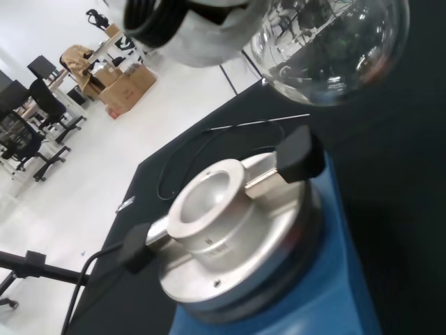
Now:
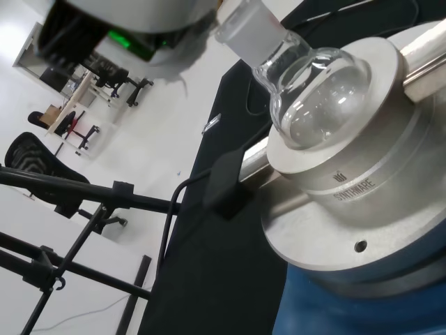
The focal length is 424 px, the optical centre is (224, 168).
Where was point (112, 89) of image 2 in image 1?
[19, 162]
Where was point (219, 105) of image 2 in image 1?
[134, 188]
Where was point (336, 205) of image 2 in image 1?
[207, 260]
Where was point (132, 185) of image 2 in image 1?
[44, 256]
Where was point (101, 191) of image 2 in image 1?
[14, 259]
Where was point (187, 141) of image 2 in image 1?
[96, 220]
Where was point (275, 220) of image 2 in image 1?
[168, 273]
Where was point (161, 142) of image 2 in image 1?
[67, 219]
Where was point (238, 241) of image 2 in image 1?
[140, 304]
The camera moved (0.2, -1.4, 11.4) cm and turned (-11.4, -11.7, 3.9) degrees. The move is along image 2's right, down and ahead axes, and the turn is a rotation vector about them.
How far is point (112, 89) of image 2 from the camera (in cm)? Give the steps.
Match in image 1: (19, 162)
Lens distortion: small
Without the rotation = (19, 162) rotated by (11.4, 11.7, -3.9) degrees = (112, 90)
Shift in y = 90 - 89 = 1 px, too small to triangulate
Depth by eye ≈ 608.3 cm
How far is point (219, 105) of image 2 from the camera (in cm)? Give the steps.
Match in image 1: (134, 188)
Lens distortion: small
Without the rotation = (134, 188) rotated by (11.4, 11.7, -3.9) degrees = (220, 106)
Shift in x = 220 - 219 = 1 px, too small to triangulate
Depth by eye ≈ 71.8 cm
